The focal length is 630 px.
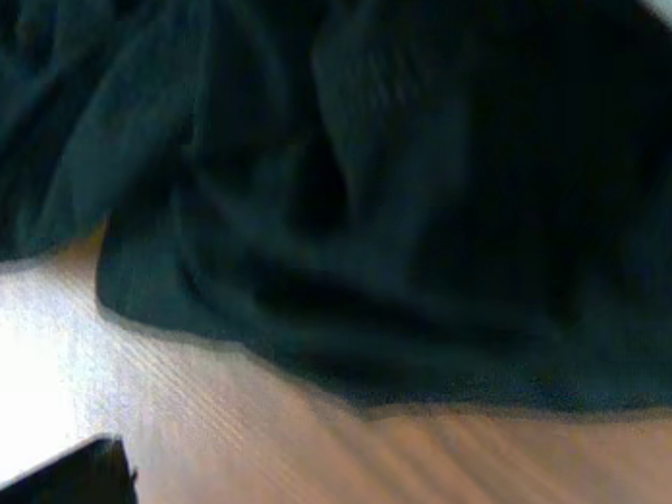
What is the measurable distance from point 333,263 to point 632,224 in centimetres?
9.3

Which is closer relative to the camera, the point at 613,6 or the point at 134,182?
the point at 613,6

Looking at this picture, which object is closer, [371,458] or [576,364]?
[576,364]

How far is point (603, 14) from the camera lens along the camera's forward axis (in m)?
0.193

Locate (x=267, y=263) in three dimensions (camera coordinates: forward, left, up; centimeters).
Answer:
(19.6, 2.0, -0.3)

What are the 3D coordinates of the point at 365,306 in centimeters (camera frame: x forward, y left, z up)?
(18.9, -1.0, -1.6)

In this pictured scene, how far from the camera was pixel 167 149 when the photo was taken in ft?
0.702

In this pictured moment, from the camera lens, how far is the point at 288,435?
229 millimetres

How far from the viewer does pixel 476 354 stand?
190mm

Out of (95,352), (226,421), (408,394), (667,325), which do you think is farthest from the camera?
(95,352)

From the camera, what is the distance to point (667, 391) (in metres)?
0.180

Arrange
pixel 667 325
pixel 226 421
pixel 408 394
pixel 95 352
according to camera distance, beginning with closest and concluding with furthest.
pixel 667 325
pixel 408 394
pixel 226 421
pixel 95 352

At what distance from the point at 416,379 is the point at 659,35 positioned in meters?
0.137

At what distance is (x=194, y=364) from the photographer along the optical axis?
0.812 feet

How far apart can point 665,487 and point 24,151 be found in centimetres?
26.2

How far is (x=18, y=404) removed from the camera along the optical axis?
273mm

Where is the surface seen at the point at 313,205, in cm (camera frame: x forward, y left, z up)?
(19.2, 0.6, 1.4)

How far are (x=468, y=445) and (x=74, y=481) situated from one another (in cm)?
14.7

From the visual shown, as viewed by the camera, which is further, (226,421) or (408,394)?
(226,421)

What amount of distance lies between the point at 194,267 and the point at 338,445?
3.12 inches

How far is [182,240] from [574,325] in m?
0.126

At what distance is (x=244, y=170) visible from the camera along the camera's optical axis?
0.651 ft

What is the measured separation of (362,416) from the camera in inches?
8.67
